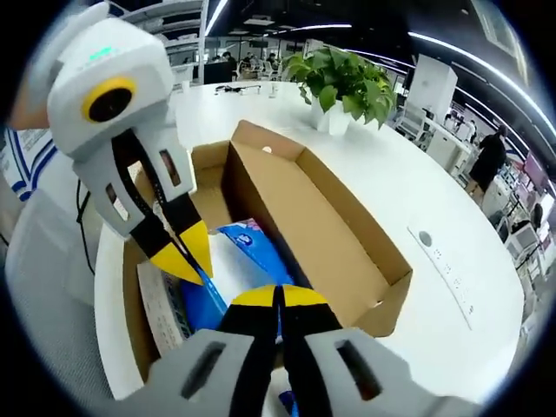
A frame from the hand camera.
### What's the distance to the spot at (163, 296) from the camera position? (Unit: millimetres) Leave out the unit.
127

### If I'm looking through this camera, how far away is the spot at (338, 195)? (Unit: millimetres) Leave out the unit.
292

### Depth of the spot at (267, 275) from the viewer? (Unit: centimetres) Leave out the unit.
14.1

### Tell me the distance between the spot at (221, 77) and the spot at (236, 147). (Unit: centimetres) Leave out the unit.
269.8

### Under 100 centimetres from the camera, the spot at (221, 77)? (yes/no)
No

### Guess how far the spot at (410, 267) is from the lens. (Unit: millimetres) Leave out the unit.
187

